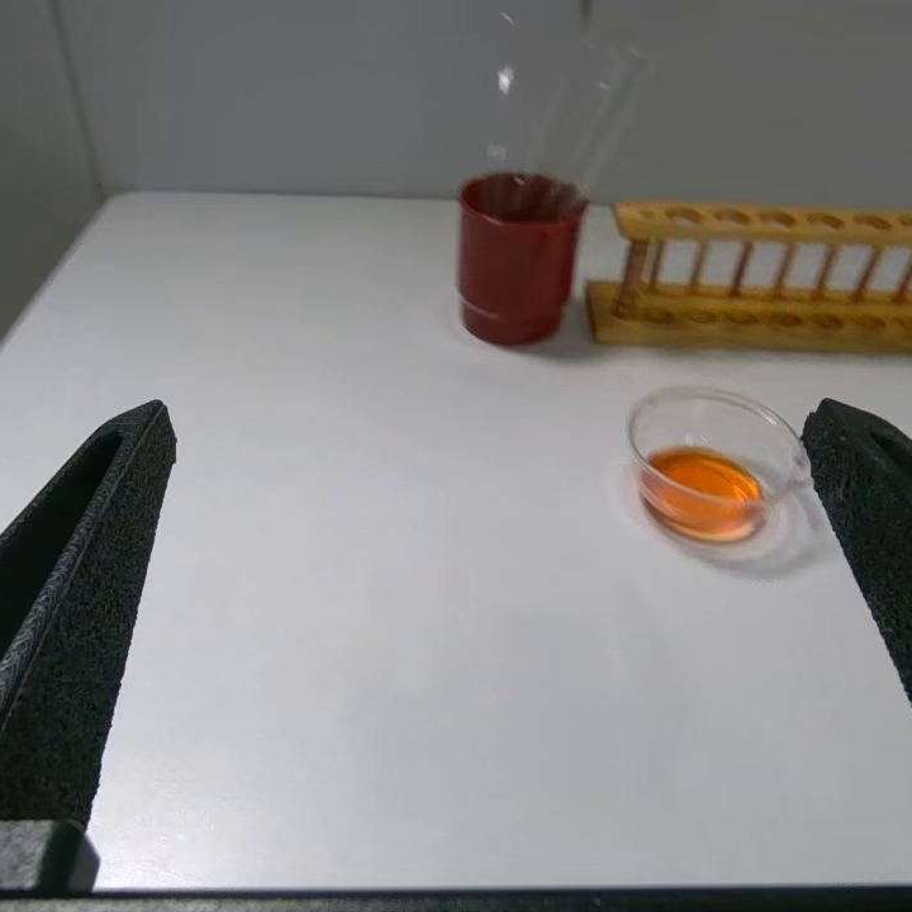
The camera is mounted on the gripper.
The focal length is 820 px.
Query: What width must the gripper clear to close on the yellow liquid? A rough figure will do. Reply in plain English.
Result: 0.06 m
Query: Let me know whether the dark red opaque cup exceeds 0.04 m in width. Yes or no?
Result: yes
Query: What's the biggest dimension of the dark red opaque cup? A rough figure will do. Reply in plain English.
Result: 0.11 m.
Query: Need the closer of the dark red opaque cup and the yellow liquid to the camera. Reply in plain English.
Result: The yellow liquid is closest.
